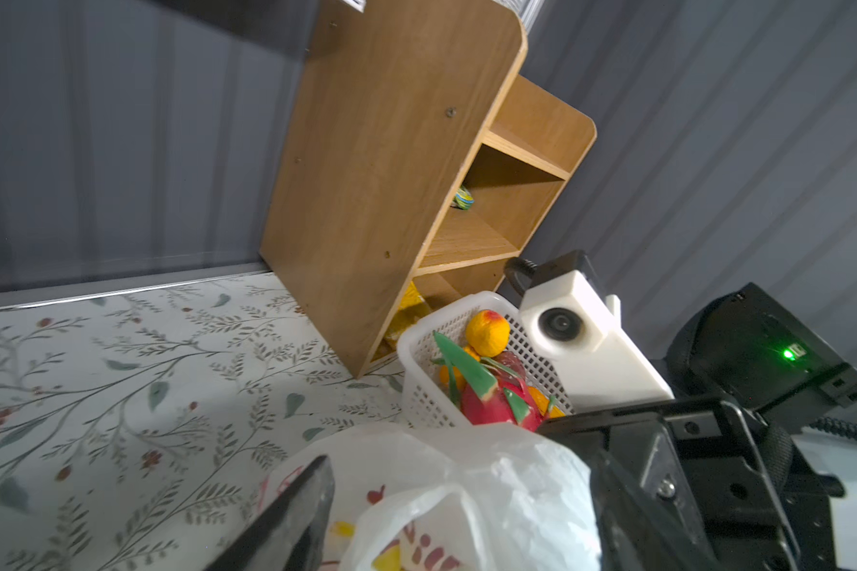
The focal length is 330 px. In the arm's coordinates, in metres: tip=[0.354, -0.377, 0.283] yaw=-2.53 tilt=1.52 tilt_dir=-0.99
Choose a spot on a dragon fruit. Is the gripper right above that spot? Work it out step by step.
Dragon fruit: at (488, 402)
Spot straight below the gripper: below the picture
Offset right in the picture ≈ 0.131 m
Offset up in the picture ≈ 0.216 m
Picture right, in the arm's axes = (cos(yaw), sin(yaw)) = (cos(-2.53), sin(-2.53)) = (-0.819, -0.574)
Picture up, in the arm's axes = (-sin(yaw), cos(yaw)) = (0.574, -0.819)
Move = offset right * picture right + offset up * picture up = 0.131 * (-0.819, -0.574) + 0.216 * (0.574, -0.819) = (0.017, -0.252) m
Goal = tip + move = (0.354, -0.377) + (0.017, -0.252) = (0.371, -0.629) m
Length of the move = sqrt(0.017^2 + (-0.252)^2) = 0.253 m
Lined up (within 0.02 m)? 0.253 >= 0.02, so no
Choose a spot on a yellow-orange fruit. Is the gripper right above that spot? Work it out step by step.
Yellow-orange fruit: at (488, 331)
Spot straight below the gripper: below the picture
Offset right in the picture ≈ 0.135 m
Offset up in the picture ≈ 0.329 m
Picture right, in the arm's axes = (cos(yaw), sin(yaw)) = (cos(-2.53), sin(-2.53)) = (-0.819, -0.574)
Picture up, in the arm's axes = (-sin(yaw), cos(yaw)) = (0.574, -0.819)
Move = offset right * picture right + offset up * picture up = 0.135 * (-0.819, -0.574) + 0.329 * (0.574, -0.819) = (0.078, -0.347) m
Goal = tip + move = (0.354, -0.377) + (0.078, -0.347) = (0.432, -0.724) m
Length of the move = sqrt(0.078^2 + (-0.347)^2) = 0.356 m
Lined up (within 0.02 m)? 0.356 >= 0.02, so no
